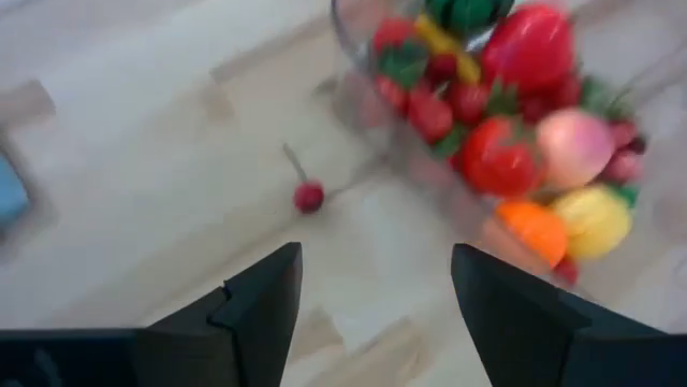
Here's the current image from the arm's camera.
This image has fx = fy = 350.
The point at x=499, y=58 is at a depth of 23 cm.
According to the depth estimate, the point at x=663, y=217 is 29 cm from the camera.
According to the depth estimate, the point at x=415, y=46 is 23 cm from the camera.
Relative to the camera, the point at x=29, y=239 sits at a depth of 22 cm.
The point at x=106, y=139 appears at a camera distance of 23 cm.
